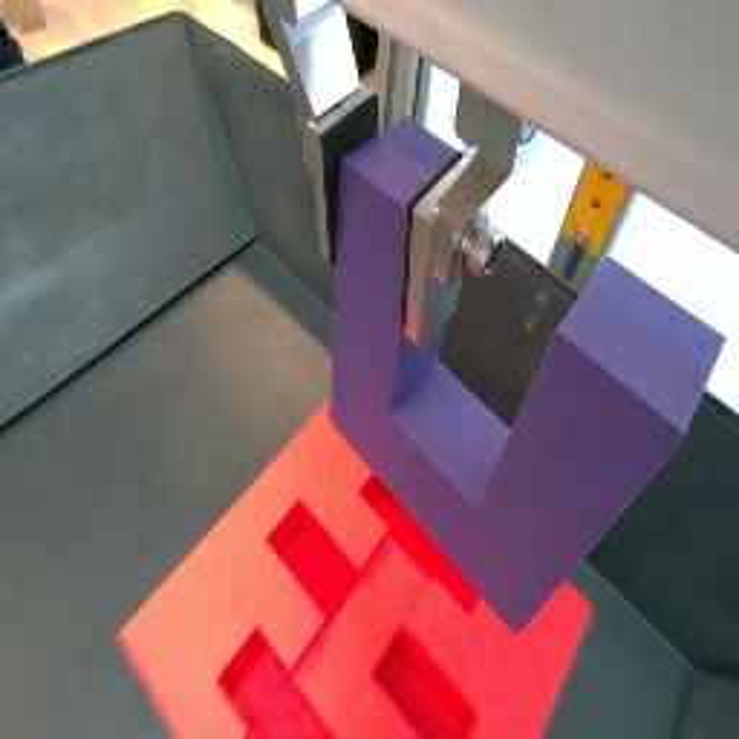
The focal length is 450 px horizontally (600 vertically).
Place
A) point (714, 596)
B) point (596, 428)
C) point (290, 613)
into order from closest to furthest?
point (596, 428) → point (290, 613) → point (714, 596)

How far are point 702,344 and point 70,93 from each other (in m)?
0.547

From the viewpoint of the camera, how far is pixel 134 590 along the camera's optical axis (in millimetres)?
355

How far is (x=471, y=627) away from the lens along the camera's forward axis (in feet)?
1.006

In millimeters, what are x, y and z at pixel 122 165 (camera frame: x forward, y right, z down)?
(473, -252, -161)

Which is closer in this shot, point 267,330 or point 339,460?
point 339,460

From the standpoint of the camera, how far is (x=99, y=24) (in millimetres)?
875

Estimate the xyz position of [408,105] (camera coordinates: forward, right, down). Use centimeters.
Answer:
(44.0, 4.6, -19.4)

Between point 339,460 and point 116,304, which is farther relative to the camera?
point 116,304

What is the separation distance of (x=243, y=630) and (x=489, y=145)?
0.909 ft

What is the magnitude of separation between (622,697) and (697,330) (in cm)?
32.5

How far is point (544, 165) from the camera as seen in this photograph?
39.5 centimetres

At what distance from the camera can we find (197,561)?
0.316 metres

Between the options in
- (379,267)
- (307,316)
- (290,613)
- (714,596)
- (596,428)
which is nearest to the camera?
(596,428)

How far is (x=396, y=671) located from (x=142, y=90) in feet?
1.642

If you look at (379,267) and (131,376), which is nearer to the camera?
(379,267)

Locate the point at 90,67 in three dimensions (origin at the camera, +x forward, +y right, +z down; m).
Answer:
(0.460, -0.279, -0.233)

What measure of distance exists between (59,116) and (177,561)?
34.9 centimetres

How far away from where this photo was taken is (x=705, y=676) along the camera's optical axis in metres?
0.341

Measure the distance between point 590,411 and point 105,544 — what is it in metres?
0.389

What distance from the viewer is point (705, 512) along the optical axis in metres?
0.317

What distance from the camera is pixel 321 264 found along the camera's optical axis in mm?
493

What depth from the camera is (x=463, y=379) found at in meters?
0.421
